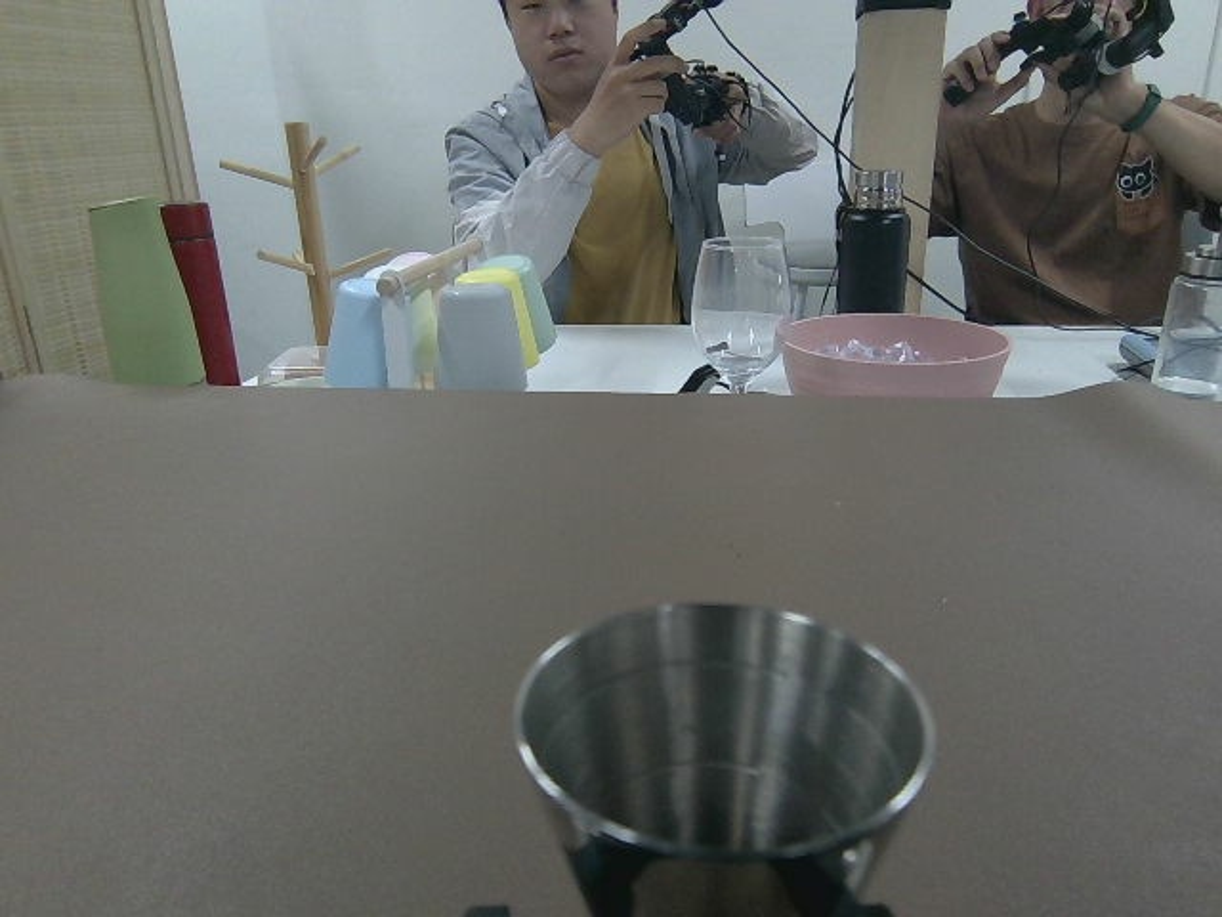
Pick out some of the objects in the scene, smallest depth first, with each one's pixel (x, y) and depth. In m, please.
clear wine glass: [741, 306]; 0.646 m
pastel plastic cup: [478, 339]; 0.693 m
green vase: [149, 335]; 0.705 m
pastel plastic cup: [356, 356]; 0.711 m
red thermos bottle: [188, 226]; 0.759 m
pink bowl: [959, 358]; 0.818 m
black thermos bottle: [873, 232]; 0.912 m
wooden mug tree: [312, 260]; 0.989 m

